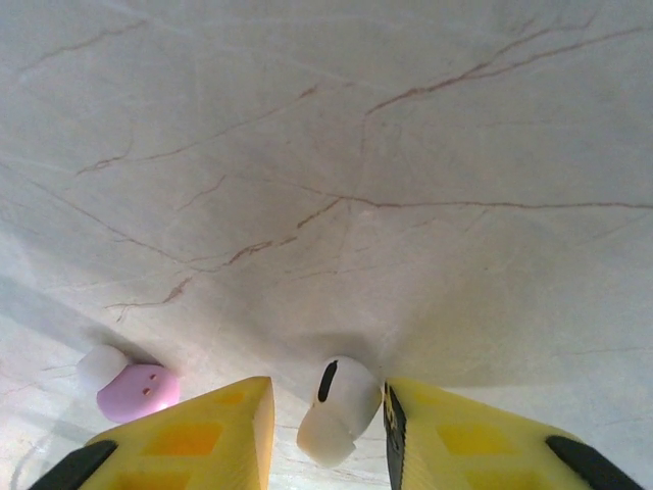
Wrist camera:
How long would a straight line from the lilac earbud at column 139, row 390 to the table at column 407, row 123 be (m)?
0.092 m.
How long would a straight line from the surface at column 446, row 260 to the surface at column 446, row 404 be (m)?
0.027 m.
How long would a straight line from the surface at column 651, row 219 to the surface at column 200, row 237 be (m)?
0.073 m.
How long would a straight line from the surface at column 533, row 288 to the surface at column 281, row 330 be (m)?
0.052 m.
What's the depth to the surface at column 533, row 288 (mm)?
69 mm.
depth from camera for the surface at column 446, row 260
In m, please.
0.069 m.
